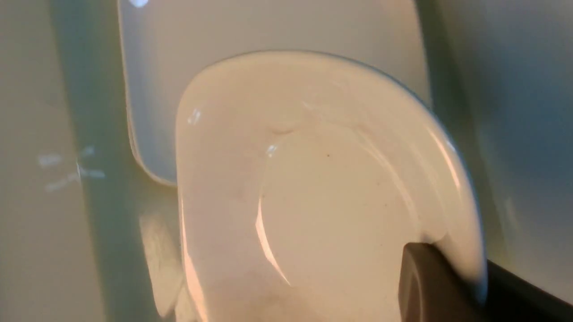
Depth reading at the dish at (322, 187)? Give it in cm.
Approximately 13.8 cm.
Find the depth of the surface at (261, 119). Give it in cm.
13.8 cm, roughly.
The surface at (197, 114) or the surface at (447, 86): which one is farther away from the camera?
The surface at (447, 86) lies farther out.
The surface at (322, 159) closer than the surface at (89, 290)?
yes
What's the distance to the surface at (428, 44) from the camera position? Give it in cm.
It's roughly 31.4 cm from the lens.
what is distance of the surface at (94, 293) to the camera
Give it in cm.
Close to 31.7 cm.
